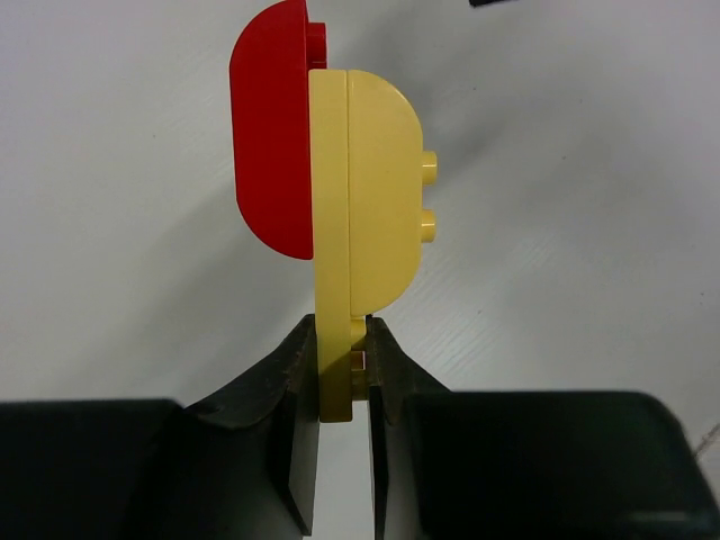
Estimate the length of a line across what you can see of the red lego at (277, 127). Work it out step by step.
Physical size ≈ 1.9 cm
Edge pixels: (232, 125), (309, 130)
Size in the image = sqrt((309 - 232)^2 + (130 - 125)^2) = 77 px
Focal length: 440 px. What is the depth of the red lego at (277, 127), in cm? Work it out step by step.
Depth = focal length * physical size / size in the image = 440 * 1.9 / 77 = 10.9 cm
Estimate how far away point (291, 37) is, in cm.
10.6
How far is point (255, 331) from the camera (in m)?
0.249
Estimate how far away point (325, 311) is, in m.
0.119
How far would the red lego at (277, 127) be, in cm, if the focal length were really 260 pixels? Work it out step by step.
Depth = focal length * physical size / size in the image = 260 * 1.9 / 77 = 6.4 cm
